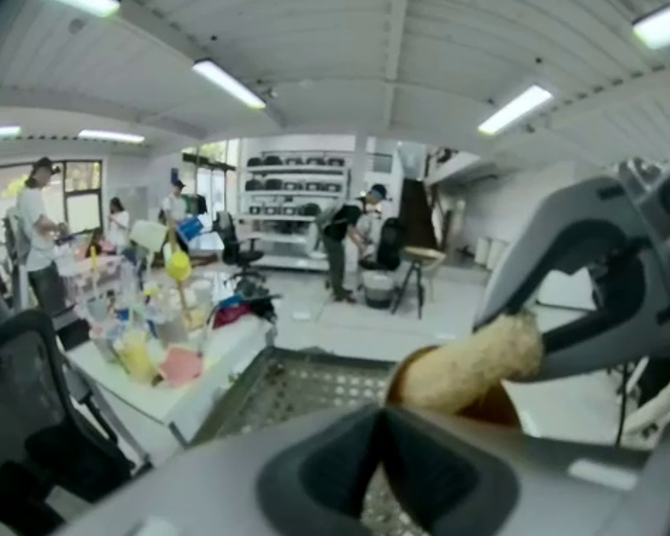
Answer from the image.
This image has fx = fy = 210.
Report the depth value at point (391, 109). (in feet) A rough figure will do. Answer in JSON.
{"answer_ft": 9}
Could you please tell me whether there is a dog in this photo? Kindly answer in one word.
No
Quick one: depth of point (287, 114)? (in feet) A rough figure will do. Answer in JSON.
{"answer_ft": 11}
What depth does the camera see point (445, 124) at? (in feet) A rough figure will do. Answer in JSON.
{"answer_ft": 9}
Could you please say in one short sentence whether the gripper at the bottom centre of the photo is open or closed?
The gripper is closed, with its dark fingertips meeting.
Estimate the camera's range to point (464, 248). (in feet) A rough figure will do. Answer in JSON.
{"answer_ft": 16}
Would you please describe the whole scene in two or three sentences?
This is a bright indoor workspace with a white ceiling, strip lights, and several people standing in the background near shelves and windows. On the left, a white table is crowded with colorful items, with a black office chair beside it. In the foreground, grey robotic gripper parts are visible, and the one on the right is at a rough, beige, cylindrical object.
